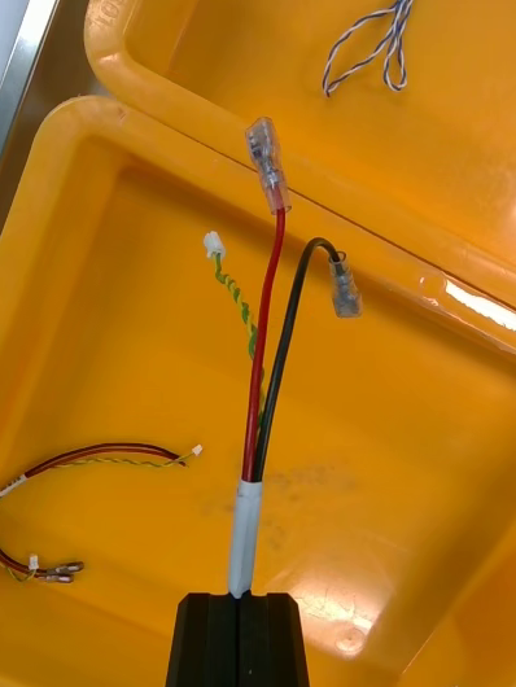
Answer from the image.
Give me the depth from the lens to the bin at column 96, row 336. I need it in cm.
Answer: 28.8 centimeters.
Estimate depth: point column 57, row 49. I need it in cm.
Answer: 25.1 centimeters.
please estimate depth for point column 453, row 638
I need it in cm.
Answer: 32.0 centimeters.
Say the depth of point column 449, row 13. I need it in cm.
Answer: 25.1 centimeters.
